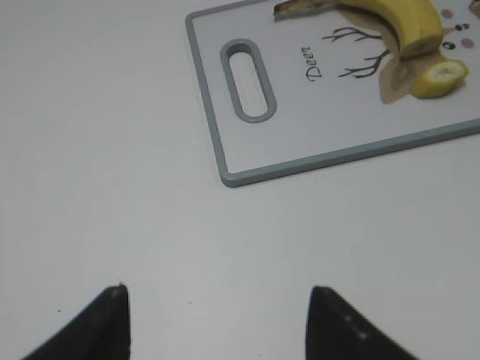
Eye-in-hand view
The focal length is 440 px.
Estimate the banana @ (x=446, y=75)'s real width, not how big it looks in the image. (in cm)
2.9 cm.
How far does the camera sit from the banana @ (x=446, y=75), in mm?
385 mm.
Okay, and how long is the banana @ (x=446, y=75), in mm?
44 mm.
